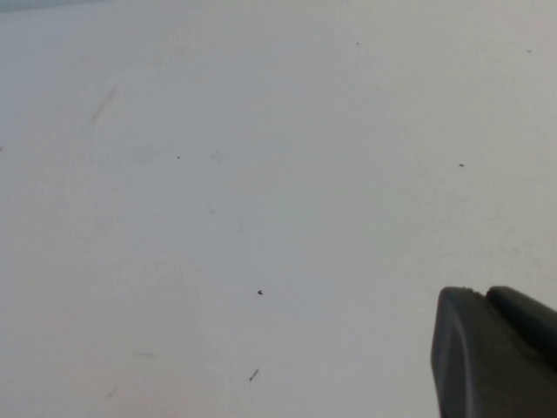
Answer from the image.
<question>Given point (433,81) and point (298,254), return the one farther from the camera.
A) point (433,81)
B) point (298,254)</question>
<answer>A</answer>
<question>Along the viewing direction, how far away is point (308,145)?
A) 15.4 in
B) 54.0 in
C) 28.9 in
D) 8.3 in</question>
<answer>A</answer>
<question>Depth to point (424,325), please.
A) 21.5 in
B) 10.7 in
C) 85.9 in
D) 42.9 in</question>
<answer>B</answer>
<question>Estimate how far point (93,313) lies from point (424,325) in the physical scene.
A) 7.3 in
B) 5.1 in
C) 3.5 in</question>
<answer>A</answer>
